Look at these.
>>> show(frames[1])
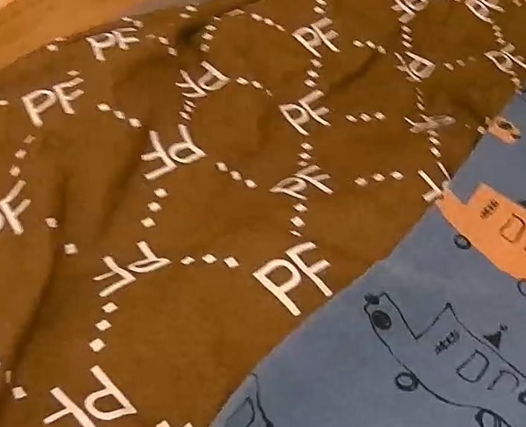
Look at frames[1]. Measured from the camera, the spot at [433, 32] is 0.385 m away.
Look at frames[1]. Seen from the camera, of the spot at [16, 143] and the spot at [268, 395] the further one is the spot at [16, 143].
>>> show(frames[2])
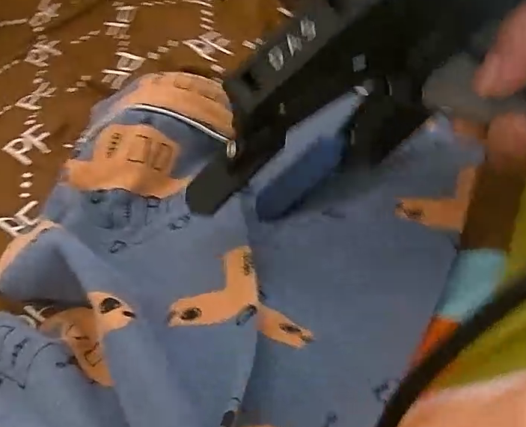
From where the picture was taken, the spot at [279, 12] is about 0.392 m away.
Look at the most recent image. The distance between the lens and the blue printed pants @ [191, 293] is 0.244 m.
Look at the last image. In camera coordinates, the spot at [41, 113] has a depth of 0.382 m.
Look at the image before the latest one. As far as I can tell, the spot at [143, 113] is 0.285 m from the camera.
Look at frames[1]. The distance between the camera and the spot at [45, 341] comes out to 0.191 m.
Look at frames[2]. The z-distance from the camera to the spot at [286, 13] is 0.388 m.
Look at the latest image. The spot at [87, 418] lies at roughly 0.195 m from the camera.
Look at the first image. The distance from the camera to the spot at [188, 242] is 0.238 m.
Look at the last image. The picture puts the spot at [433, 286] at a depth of 0.223 m.
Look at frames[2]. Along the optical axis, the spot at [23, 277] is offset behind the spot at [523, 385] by 0.068 m.
